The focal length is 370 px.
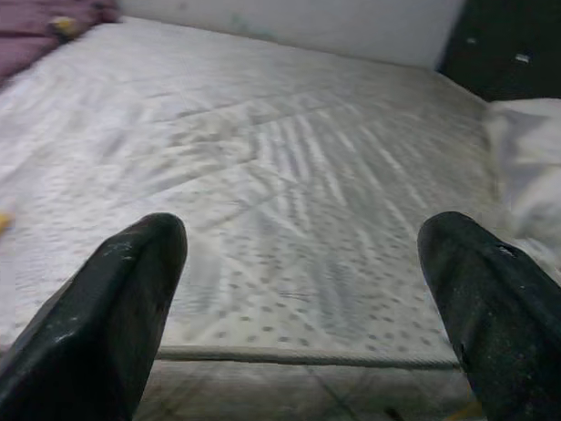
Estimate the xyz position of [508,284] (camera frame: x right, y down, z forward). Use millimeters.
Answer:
(41, 14, 66)

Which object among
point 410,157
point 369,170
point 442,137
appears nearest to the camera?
point 369,170

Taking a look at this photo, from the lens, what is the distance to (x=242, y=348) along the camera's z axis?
12.10 inches

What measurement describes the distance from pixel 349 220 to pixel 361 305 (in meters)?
0.146

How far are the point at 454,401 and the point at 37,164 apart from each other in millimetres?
546

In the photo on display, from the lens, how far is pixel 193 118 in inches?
26.33

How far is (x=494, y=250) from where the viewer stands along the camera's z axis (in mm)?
75

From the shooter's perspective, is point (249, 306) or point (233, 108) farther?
point (233, 108)

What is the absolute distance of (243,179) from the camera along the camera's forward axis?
0.529 m

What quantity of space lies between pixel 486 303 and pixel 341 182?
1.677 feet

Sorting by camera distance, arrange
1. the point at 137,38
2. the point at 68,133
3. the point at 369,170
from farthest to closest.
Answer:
the point at 137,38, the point at 369,170, the point at 68,133

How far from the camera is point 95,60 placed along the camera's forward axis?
831 millimetres

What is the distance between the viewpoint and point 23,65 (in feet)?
2.342

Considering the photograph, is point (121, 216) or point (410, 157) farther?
point (410, 157)

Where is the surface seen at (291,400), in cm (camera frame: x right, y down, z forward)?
(0.9, 15.8, 30.3)

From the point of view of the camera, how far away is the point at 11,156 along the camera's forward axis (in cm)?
47.1

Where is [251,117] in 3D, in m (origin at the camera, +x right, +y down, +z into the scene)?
(-0.057, -0.184, 0.728)

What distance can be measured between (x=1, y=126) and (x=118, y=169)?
0.644ft

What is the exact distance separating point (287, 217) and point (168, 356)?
9.13 inches

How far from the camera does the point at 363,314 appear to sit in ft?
1.187

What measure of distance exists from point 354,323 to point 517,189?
1.017 feet

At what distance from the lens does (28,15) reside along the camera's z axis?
87.0cm

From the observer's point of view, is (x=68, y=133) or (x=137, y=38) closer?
(x=68, y=133)
